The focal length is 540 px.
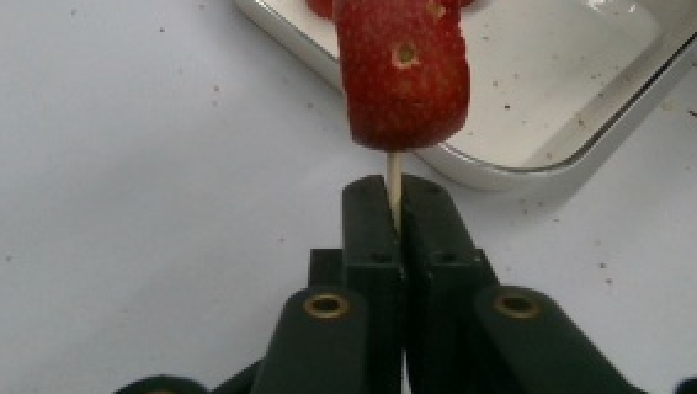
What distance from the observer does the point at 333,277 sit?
84 mm

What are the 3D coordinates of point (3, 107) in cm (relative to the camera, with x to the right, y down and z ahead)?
(-10.5, -2.7, 15.9)

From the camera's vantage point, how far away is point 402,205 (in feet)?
0.298

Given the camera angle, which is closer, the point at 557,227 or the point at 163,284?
the point at 163,284

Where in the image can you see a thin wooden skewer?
(392, 173)

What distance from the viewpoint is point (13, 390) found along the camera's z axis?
117 mm

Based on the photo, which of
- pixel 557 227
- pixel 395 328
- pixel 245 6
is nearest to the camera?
pixel 395 328

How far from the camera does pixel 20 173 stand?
0.481 ft

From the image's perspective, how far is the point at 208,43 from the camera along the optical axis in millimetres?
185

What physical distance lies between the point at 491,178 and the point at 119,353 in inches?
4.11

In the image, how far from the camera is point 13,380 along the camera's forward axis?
0.386ft

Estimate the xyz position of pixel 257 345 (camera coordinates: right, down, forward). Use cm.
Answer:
(-2.2, 3.6, 12.9)

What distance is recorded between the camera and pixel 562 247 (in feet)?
0.512

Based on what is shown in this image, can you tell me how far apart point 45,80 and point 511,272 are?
0.154 meters

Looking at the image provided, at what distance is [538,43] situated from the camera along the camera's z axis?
203 mm

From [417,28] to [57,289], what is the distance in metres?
0.110

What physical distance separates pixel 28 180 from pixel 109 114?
3.1 cm

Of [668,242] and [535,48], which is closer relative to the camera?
[668,242]
